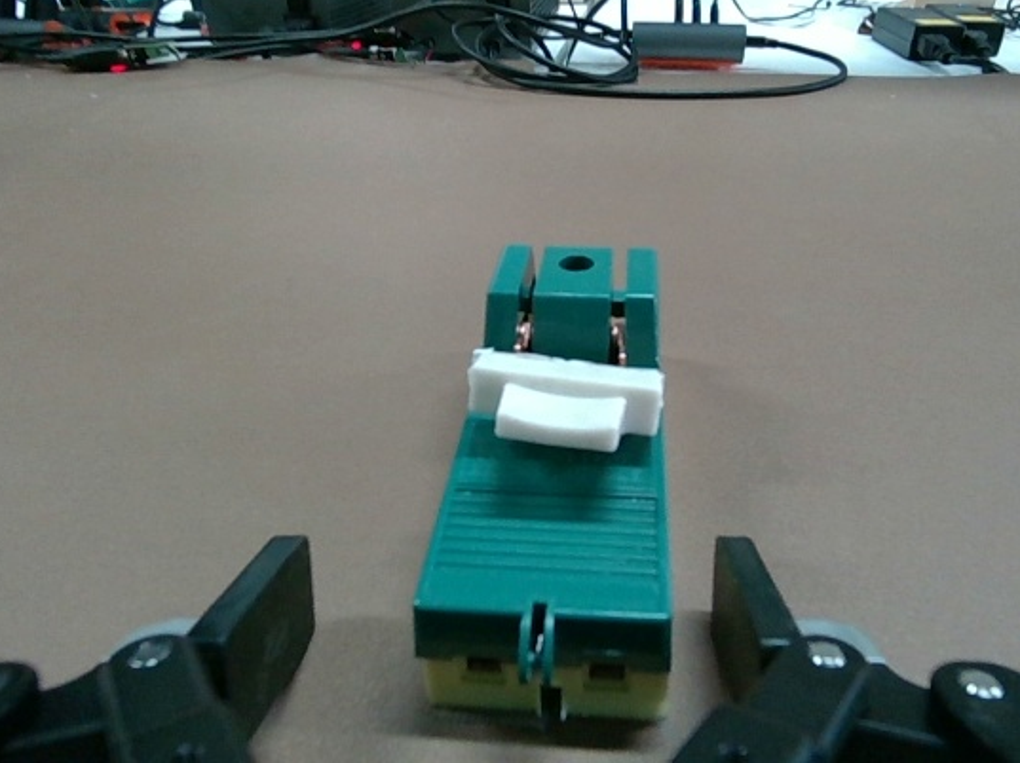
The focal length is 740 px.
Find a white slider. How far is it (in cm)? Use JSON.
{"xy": [547, 401], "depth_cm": 13.9}
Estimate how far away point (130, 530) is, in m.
0.17
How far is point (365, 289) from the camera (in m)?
0.27
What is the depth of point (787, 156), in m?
0.40
